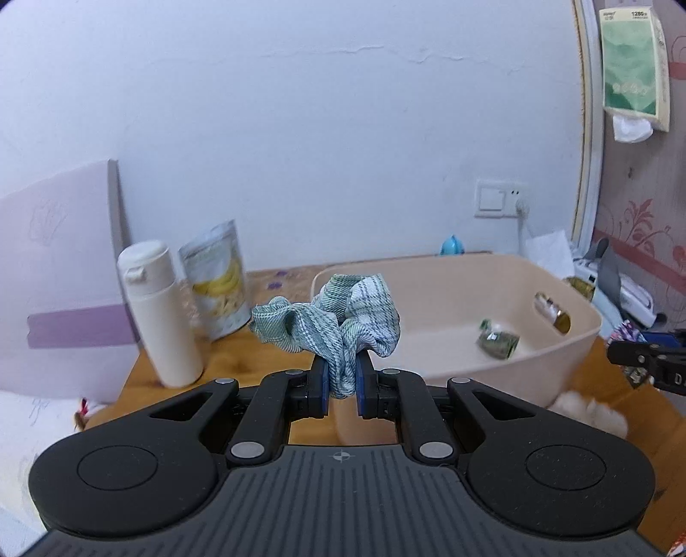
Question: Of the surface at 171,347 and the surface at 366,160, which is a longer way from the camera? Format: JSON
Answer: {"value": "surface at 366,160"}

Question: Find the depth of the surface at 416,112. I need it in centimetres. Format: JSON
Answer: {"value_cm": 57.9}

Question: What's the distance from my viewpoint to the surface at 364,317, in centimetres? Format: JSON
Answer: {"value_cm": 13.6}

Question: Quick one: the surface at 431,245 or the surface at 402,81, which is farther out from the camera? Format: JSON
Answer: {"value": "surface at 431,245"}

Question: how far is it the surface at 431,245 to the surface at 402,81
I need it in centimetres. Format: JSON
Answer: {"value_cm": 37.3}

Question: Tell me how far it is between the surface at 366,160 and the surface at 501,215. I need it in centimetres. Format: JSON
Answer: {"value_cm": 36.8}

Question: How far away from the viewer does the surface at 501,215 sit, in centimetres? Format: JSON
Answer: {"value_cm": 71.0}

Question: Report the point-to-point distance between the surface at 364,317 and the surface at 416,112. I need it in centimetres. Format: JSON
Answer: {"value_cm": 58.9}

